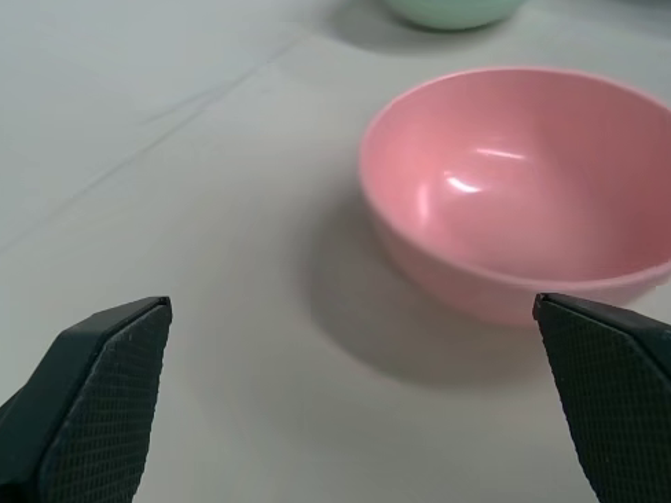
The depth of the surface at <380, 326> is 227 millimeters.
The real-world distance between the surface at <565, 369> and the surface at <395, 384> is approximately 119 millimeters.
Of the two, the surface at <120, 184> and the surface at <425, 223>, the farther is the surface at <120, 184>.
